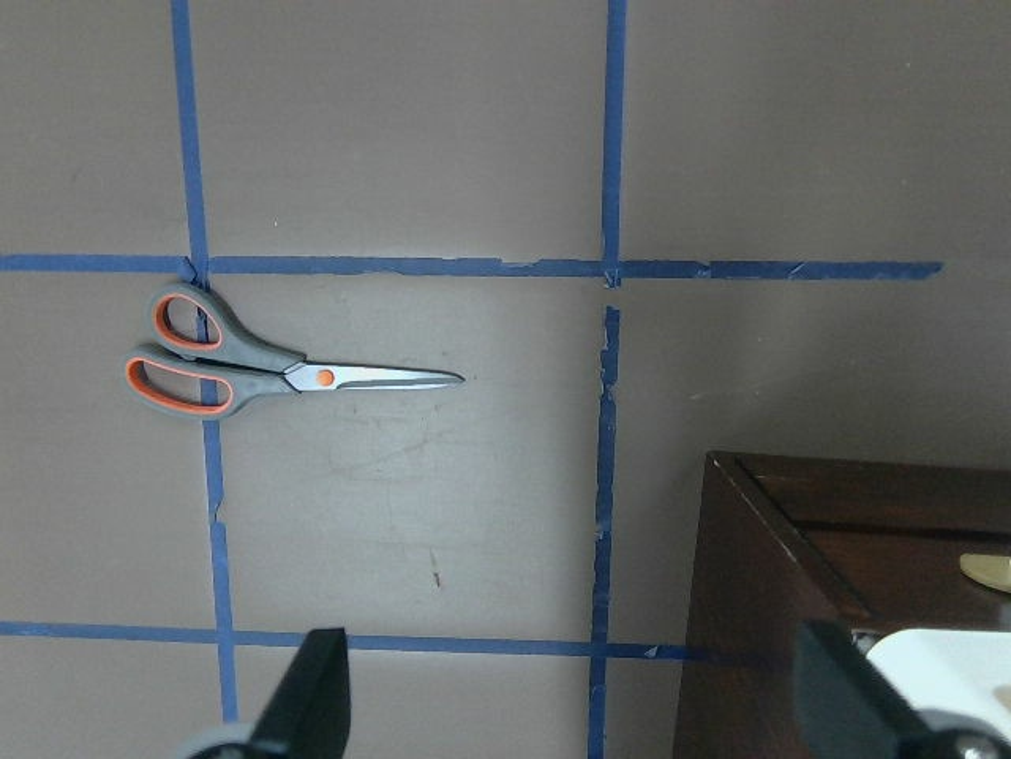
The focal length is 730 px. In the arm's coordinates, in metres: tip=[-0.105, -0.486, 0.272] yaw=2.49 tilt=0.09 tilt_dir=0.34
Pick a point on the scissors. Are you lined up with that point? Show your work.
Scissors: at (247, 367)
Where the gripper would land: (554, 393)
Gap right in the picture ≈ -0.185 m
Gap up in the picture ≈ 0.015 m
Picture right, in the arm's axes = (cos(yaw), sin(yaw)) = (cos(2.49), sin(2.49)) = (-0.795, 0.606)
Picture up, in the arm's axes = (-sin(yaw), cos(yaw)) = (-0.606, -0.795)
Move = gap right × picture right + gap up × picture up = -0.185 × (-0.795, 0.606) + 0.015 × (-0.606, -0.795) = (0.138, -0.124) m
Goal = tip + move = (-0.105, -0.486) + (0.138, -0.124) = (0.033, -0.610) m
Length of the move = √(0.138² + (-0.124)²) = 0.186 m
Lined up (within 0.02 m)? 0.186 ≥ 0.02, so no
